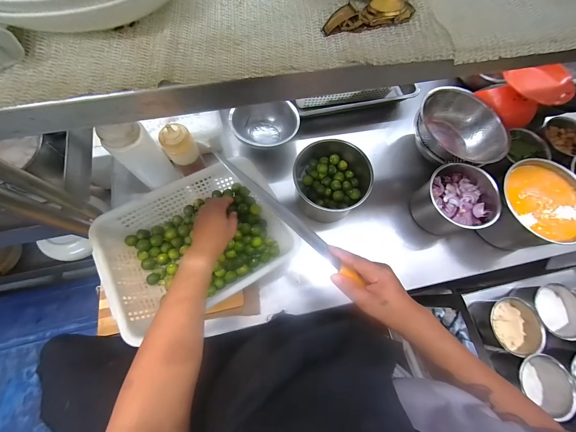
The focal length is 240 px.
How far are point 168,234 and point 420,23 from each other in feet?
1.829

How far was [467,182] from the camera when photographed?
58.0cm

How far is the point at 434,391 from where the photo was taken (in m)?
0.241

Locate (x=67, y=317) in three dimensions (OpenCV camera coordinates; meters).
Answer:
(-0.739, 0.341, 0.821)

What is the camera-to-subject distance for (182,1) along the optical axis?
0.866ft

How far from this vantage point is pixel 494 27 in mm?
270

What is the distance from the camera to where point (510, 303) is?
602 millimetres

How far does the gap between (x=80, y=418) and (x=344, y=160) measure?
0.697 metres

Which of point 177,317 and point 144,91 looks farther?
point 177,317

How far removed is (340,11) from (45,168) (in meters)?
0.642

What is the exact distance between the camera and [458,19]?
273 millimetres

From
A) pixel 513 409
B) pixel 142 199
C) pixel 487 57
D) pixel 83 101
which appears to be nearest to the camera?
pixel 83 101

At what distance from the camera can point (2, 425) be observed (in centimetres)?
68.5

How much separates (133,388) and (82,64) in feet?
1.144

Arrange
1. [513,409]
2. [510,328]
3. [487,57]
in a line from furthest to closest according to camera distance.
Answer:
1. [510,328]
2. [513,409]
3. [487,57]

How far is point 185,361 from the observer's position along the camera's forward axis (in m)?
0.329

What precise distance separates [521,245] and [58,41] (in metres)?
0.858

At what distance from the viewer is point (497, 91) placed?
0.670 metres

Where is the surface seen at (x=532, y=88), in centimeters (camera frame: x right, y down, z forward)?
(57.0, -29.7, 56.9)

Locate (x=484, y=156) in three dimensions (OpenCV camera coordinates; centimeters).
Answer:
(50.4, -15.3, 62.7)

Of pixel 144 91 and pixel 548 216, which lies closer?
pixel 144 91

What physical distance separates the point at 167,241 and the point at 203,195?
131 mm

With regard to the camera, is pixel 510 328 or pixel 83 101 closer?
pixel 83 101
